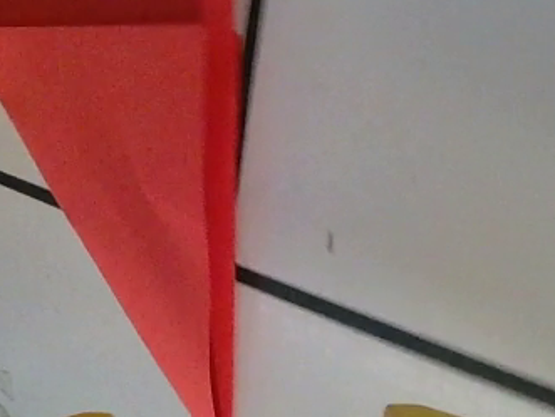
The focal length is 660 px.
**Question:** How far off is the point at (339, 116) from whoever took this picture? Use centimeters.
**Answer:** around 12.3 cm

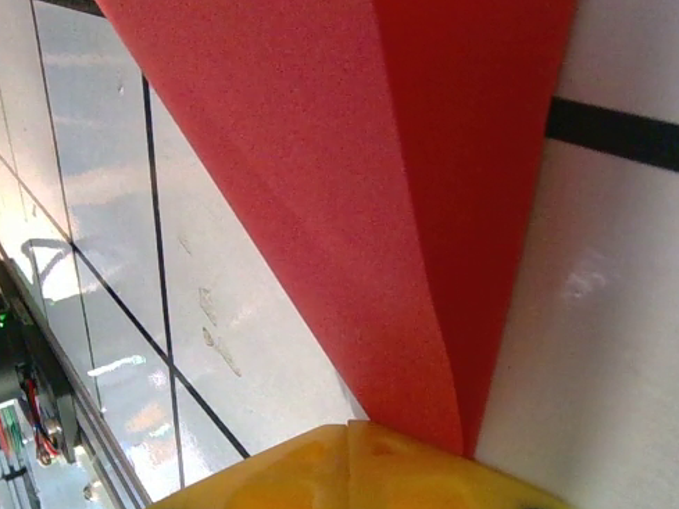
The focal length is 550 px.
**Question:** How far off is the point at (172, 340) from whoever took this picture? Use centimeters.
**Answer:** around 16.3 cm

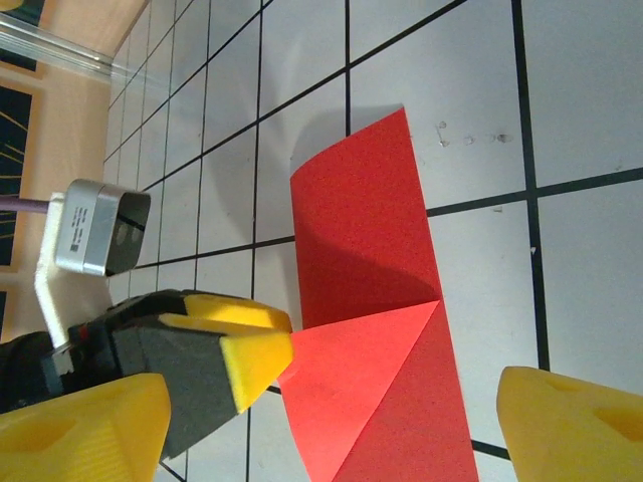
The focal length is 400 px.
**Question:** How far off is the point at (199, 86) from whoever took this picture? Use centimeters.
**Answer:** around 41.1 cm

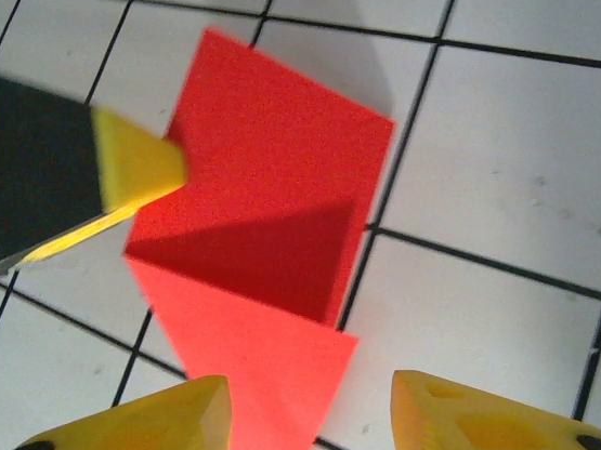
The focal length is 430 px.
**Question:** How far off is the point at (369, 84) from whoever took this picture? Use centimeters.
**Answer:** around 22.0 cm

